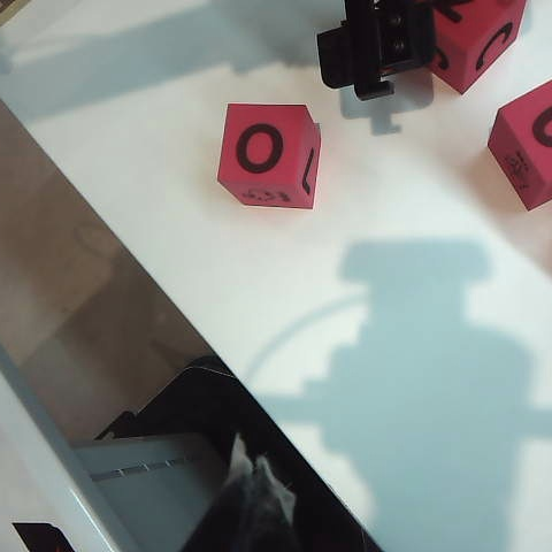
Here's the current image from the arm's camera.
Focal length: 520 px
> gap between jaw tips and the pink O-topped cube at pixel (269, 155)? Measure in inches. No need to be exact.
About 10in.
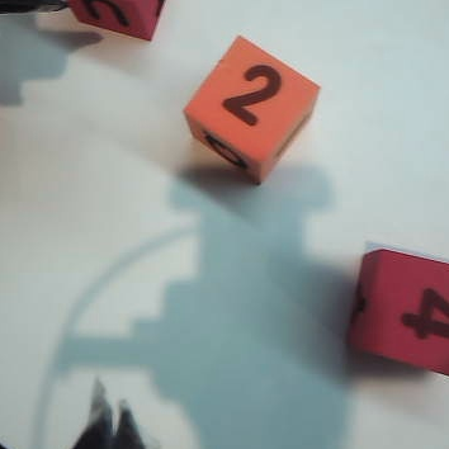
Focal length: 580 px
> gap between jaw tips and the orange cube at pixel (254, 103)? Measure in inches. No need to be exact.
About 9in.
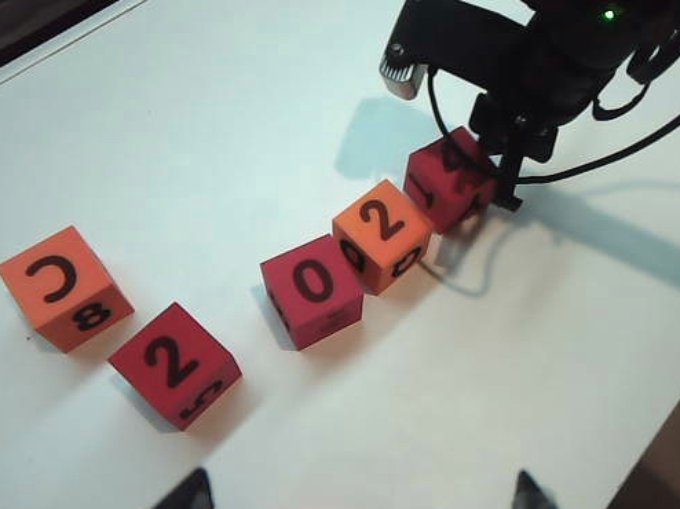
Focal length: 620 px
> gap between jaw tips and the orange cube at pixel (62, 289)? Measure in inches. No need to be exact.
About 14in.
